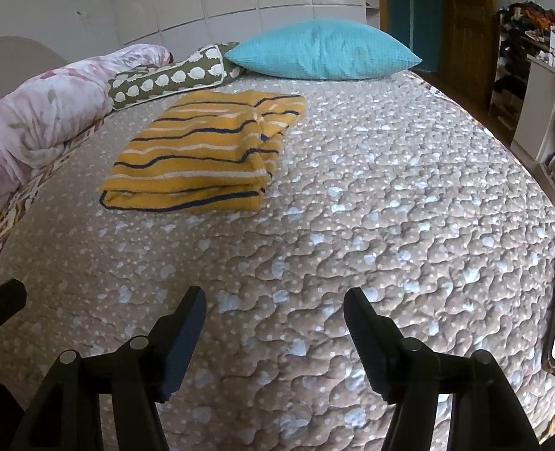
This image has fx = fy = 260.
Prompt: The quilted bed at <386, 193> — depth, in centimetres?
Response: Roughly 24.5 centimetres from the viewpoint.

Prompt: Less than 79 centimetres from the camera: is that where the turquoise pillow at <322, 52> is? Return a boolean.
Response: True

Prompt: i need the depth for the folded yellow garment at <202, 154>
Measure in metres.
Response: I'd say 0.247 metres.

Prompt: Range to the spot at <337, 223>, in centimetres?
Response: I'd say 22.6 centimetres.

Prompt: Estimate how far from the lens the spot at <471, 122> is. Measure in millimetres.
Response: Roughly 348 millimetres.

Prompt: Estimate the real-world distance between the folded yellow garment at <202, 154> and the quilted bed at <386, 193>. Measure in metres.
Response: My estimate is 0.187 metres.

